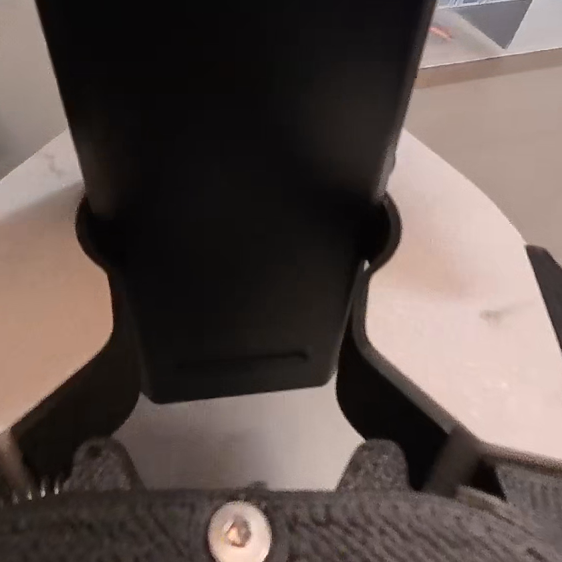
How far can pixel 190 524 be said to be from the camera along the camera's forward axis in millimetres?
57

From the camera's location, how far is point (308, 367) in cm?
12.7

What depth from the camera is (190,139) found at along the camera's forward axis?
0.076m

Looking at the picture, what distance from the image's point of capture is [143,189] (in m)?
0.082

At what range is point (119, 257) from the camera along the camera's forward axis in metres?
0.094

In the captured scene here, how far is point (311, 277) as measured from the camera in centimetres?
10.3

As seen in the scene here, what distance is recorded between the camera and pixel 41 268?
0.083 metres

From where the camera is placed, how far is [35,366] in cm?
7.1

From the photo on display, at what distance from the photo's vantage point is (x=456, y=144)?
0.327 m
